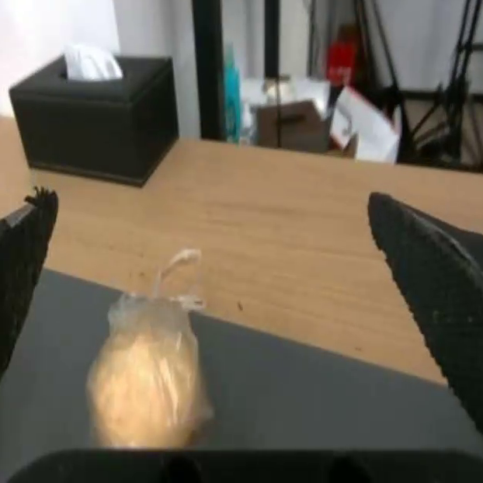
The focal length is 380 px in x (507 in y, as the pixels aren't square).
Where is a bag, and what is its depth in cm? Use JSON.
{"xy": [146, 375], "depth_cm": 23.5}
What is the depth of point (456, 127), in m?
1.73
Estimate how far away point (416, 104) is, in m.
2.36
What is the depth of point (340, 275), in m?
0.34
